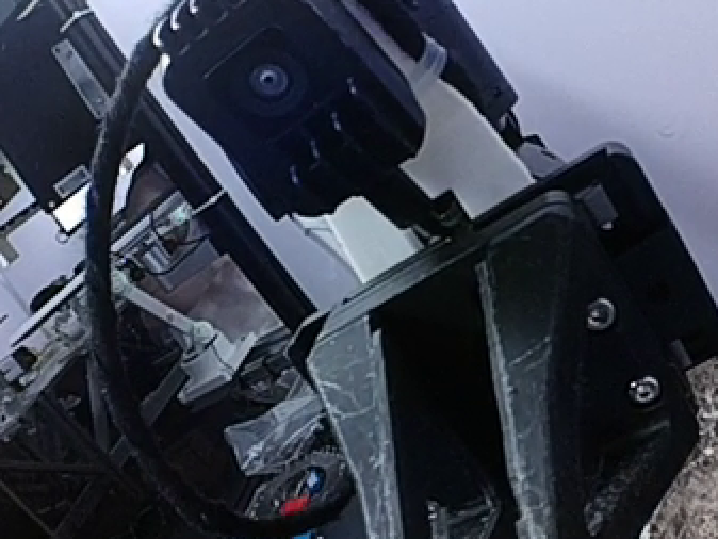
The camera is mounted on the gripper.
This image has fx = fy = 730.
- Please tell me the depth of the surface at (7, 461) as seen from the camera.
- Roughly 119.7 inches.
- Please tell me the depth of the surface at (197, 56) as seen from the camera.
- Roughly 5.4 inches.
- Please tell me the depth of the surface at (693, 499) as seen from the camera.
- Roughly 19.7 inches.
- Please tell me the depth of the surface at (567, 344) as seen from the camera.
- Roughly 5.1 inches.
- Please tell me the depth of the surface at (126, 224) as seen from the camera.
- Roughly 37.2 inches.
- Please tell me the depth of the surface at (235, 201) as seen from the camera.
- Roughly 31.7 inches.
